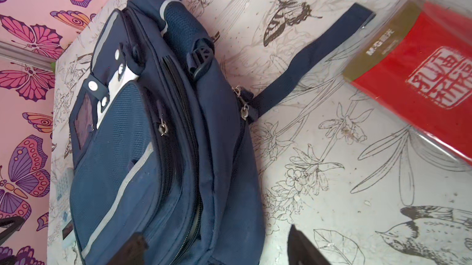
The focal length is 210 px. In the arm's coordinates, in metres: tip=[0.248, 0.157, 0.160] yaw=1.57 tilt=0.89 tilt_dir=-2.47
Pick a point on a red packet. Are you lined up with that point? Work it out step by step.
Red packet: at (433, 68)
Going straight down, the gripper lands at: (302, 201)
Error right in the picture ≈ 0.109 m
Error up in the picture ≈ 0.103 m
Picture right, in the arm's axes = (cos(yaw), sin(yaw)) = (cos(1.57), sin(1.57)) = (0.001, 1.000)
Picture up, in the arm's axes = (-sin(yaw), cos(yaw)) = (-1.000, 0.001)
Move = error right × picture right + error up × picture up = 0.109 × (0.001, 1.000) + 0.103 × (-1.000, 0.001) = (-0.103, 0.109) m
New position = tip + move = (0.248, 0.157) + (-0.103, 0.109) = (0.145, 0.266) m
Distance to move = √((-0.103)² + 0.109²) = 0.150 m
Lined up (within 0.02 m)? 0.150 ≥ 0.02, so no
